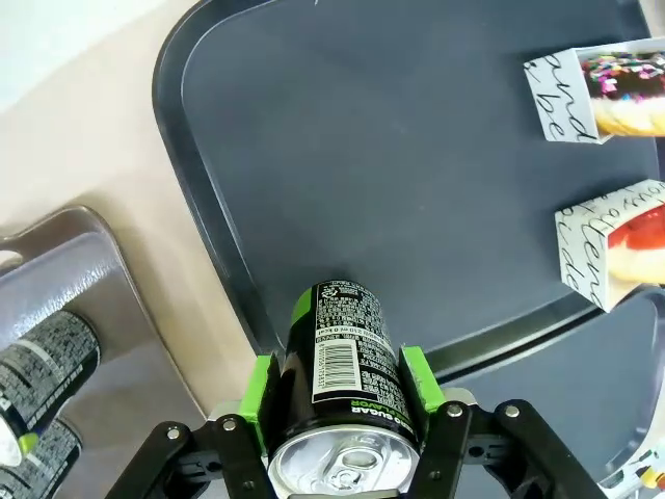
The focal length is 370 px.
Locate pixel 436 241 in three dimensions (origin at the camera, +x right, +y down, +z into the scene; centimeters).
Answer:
(5.8, -1.6, 22.0)

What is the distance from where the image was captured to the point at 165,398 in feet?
0.811

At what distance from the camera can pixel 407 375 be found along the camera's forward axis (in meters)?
0.123

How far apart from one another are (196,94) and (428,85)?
5.11 inches

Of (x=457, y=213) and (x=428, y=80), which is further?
(x=457, y=213)

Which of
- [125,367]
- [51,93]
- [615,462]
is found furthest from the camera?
[615,462]

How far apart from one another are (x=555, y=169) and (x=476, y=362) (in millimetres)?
143

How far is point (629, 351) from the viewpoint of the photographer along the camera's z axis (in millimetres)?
267

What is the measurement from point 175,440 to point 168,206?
155 mm

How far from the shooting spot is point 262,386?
11.4cm

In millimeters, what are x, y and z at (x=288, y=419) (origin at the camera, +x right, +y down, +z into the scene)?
(-15, 45, 105)

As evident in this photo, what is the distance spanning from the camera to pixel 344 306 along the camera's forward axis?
155 mm

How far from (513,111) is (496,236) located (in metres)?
0.079

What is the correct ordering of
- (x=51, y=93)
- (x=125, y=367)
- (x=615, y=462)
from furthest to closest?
1. (x=615, y=462)
2. (x=125, y=367)
3. (x=51, y=93)

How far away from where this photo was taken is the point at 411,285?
229 millimetres

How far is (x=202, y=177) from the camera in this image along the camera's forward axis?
199 mm

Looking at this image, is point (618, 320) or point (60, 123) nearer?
point (60, 123)

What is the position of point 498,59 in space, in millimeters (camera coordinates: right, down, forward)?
(94, -124, 185)

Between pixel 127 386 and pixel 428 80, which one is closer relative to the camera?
pixel 428 80

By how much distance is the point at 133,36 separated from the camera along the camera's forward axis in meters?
0.168

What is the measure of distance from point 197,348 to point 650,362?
16.24 inches

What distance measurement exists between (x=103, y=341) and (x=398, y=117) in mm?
246

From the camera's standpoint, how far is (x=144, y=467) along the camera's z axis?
0.251 ft
